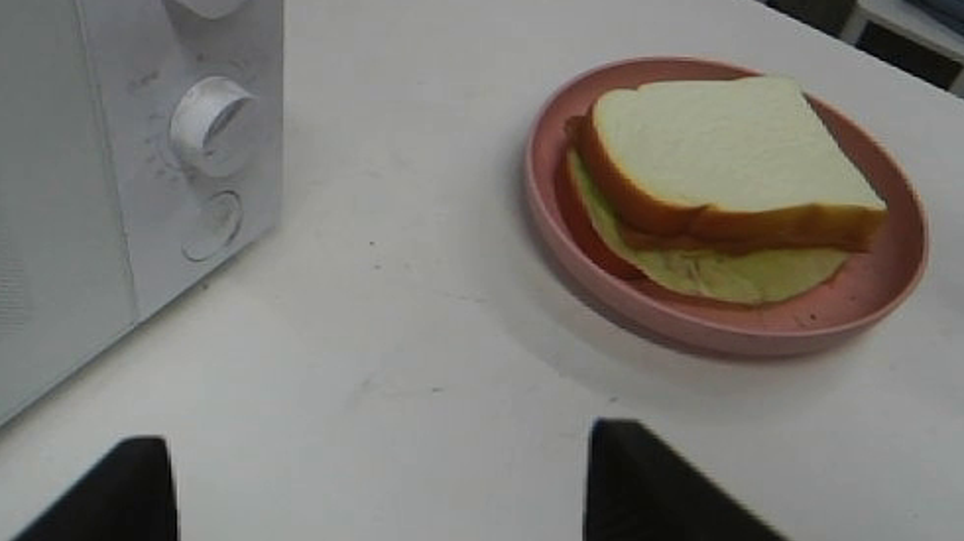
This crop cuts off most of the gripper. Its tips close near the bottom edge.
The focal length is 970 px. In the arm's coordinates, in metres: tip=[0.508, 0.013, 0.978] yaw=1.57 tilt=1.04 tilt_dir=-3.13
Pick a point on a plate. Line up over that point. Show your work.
Plate: at (878, 280)
Spot straight below the gripper: below the image
Gap right in the image: about 0.235 m
Gap up in the image: about 0.235 m
Image right, in the arm's axes = (cos(yaw), sin(yaw)) = (cos(1.57), sin(1.57)) = (0.001, 1.000)
Image up, in the arm's axes = (-sin(yaw), cos(yaw)) = (-1.000, 0.001)
Move = gap right * image right + gap up * image up = 0.235 * (0.001, 1.000) + 0.235 * (-1.000, 0.001) = (-0.235, 0.235) m
Target = tip + move = (0.508, 0.013) + (-0.235, 0.235) = (0.273, 0.248) m
Length of the move = sqrt((-0.235)^2 + 0.235^2) = 0.332 m
Lined up already (within 0.02 m)? 0.332 >= 0.02, so no
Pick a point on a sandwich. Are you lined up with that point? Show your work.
Sandwich: at (711, 187)
Spot straight below the gripper: below the image
Gap right in the image: about 0.154 m
Gap up in the image: about 0.261 m
Image right, in the arm's axes = (cos(yaw), sin(yaw)) = (cos(1.57), sin(1.57)) = (0.001, 1.000)
Image up, in the arm's axes = (-sin(yaw), cos(yaw)) = (-1.000, 0.001)
Move = gap right * image right + gap up * image up = 0.154 * (0.001, 1.000) + 0.261 * (-1.000, 0.001) = (-0.261, 0.154) m
Target = tip + move = (0.508, 0.013) + (-0.261, 0.154) = (0.247, 0.167) m
Length of the move = sqrt((-0.261)^2 + 0.154^2) = 0.303 m
Lined up (within 0.02 m)? 0.303 >= 0.02, so no
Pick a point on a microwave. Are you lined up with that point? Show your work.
Microwave: at (20, 44)
Spot straight below the gripper: below the image
Gap right in the image: about -0.107 m
Gap up in the image: about 0.185 m
Image right, in the arm's axes = (cos(yaw), sin(yaw)) = (cos(1.57), sin(1.57)) = (0.001, 1.000)
Image up, in the arm's axes = (-sin(yaw), cos(yaw)) = (-1.000, 0.001)
Move = gap right * image right + gap up * image up = -0.107 * (0.001, 1.000) + 0.185 * (-1.000, 0.001) = (-0.185, -0.107) m
Target = tip + move = (0.508, 0.013) + (-0.185, -0.107) = (0.323, -0.094) m
Length of the move = sqrt((-0.185)^2 + (-0.107)^2) = 0.214 m
Lined up (within 0.02 m)? 0.214 >= 0.02, so no
